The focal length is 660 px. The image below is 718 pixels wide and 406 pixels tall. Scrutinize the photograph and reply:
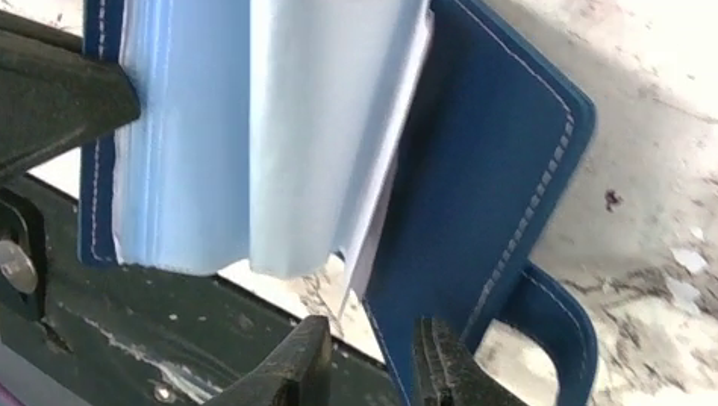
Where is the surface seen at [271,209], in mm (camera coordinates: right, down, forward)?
(-22, 2, 173)

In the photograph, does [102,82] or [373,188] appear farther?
[373,188]

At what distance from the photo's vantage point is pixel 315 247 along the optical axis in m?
0.183

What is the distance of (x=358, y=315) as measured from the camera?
0.236 metres

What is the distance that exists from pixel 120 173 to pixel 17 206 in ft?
0.624

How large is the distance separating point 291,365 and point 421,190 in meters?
0.075

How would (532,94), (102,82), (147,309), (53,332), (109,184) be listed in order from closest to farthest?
(532,94)
(102,82)
(109,184)
(147,309)
(53,332)

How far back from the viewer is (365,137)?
171 millimetres

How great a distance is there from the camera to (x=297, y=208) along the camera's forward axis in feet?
0.571

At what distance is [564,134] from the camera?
0.123m

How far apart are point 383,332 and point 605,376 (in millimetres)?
68

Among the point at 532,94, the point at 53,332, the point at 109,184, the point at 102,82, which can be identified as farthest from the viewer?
the point at 53,332

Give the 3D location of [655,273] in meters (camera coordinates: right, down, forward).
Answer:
(0.080, 0.019, 0.171)

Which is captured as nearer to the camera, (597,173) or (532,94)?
(532,94)

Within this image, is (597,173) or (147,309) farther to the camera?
(147,309)

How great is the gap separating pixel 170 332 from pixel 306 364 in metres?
0.210

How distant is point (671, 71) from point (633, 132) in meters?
0.017

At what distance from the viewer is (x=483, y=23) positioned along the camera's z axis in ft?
0.488

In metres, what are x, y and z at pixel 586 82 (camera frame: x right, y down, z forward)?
(0.058, -0.030, 0.165)

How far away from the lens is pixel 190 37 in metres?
0.153

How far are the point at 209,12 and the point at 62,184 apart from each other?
0.188m

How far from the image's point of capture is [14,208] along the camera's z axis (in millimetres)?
326

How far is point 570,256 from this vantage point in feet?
0.599
